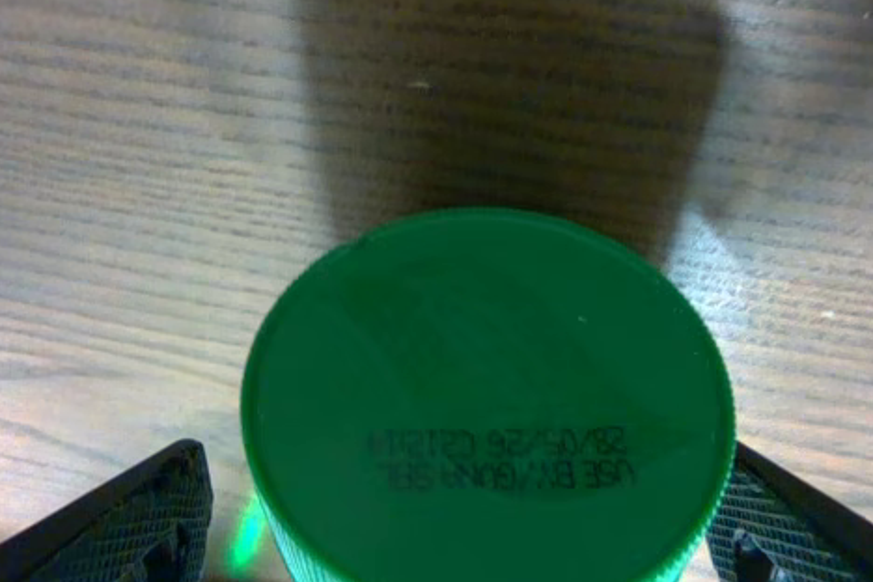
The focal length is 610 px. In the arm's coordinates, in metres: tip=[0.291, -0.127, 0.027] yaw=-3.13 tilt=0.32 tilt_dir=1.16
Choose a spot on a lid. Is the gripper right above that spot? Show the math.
Lid: pixel (487, 403)
Spot straight below the gripper: (474, 294)
Gap right in the image ~ 0.006 m
Gap up in the image ~ 0.024 m (measured in the arm's xy plane; from this camera angle, the point appears below the landing spot)
Image right, in the arm's axes = (cos(yaw), sin(yaw)) = (cos(-3.13), sin(-3.13)) = (-1.000, -0.012)
Image up, in the arm's axes = (-sin(yaw), cos(yaw)) = (0.012, -1.000)
Move = gap right * image right + gap up * image up = 0.006 * (-1.000, -0.012) + 0.024 * (0.012, -1.000) = (-0.006, -0.024) m
Goal = tip + move = (0.291, -0.127) + (-0.006, -0.024) = (0.285, -0.151) m
Length of the move = sqrt((-0.006)**2 + (-0.024)**2) = 0.025 m
Lined up (within 0.02 m)? 0.025 >= 0.02, so no
